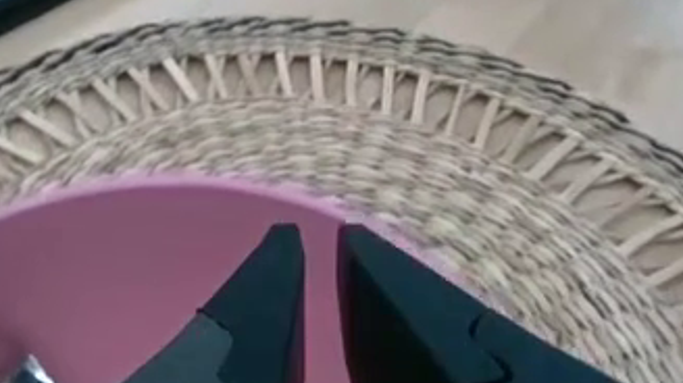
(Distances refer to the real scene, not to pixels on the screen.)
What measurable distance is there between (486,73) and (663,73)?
8.9cm

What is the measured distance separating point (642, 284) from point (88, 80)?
0.768 ft

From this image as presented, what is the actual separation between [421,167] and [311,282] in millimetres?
127

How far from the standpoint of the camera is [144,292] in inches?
6.38

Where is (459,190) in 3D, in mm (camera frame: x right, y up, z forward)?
(44, 1, 266)

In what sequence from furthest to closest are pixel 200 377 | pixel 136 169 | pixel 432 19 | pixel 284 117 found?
pixel 432 19
pixel 284 117
pixel 136 169
pixel 200 377

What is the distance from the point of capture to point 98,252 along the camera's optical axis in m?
0.156

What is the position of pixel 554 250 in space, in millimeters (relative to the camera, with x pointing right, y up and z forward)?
(73, -20, 250)

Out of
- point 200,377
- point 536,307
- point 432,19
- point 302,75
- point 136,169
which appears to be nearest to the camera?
point 200,377

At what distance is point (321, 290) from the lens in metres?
0.157

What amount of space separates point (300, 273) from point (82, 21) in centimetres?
29.3

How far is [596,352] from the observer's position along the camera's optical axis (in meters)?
0.223

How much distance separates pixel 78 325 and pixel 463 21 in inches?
10.50

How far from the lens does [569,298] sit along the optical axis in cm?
23.6

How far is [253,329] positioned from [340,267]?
0.109 ft

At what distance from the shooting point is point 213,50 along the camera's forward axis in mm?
316

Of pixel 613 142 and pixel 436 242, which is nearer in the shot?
pixel 436 242

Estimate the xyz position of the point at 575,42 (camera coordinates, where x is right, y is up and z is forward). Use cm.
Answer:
(11.7, 7.6, 35.3)

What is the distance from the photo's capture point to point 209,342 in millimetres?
68

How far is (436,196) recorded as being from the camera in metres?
0.262

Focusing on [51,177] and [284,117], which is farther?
[284,117]

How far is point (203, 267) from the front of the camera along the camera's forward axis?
0.161 meters

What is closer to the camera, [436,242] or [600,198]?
[436,242]
